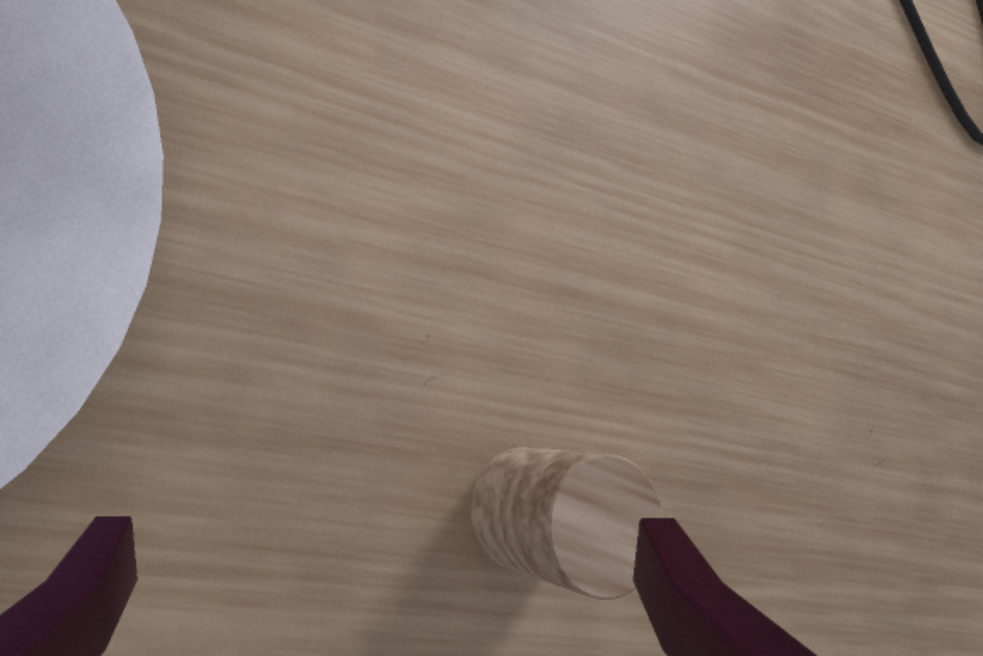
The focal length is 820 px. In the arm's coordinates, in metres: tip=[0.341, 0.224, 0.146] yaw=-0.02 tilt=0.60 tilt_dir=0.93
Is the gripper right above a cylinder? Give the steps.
Cylinder: pixel (564, 517)
Spot straight below the gripper: (278, 503)
Offset right in the picture ≈ 0.058 m
Offset up in the picture ≈ -0.001 m
Picture right, in the arm's axes = (cos(yaw), sin(yaw)) = (cos(-0.02), sin(-0.02)) = (1.000, -0.020)
Picture up, in the arm's axes = (-sin(yaw), cos(yaw)) = (0.020, 1.000)
Move = offset right × picture right + offset up × picture up = 0.058 × (1.000, -0.020) + (-0.001) × (0.020, 1.000) = (0.058, -0.002) m
New position = tip + move = (0.341, 0.224) + (0.058, -0.002) = (0.399, 0.222) m
Distance to move = √(0.058² + (-0.002)²) = 0.058 m
Lined up (within 0.02 m)? 0.058 ≥ 0.02, so no
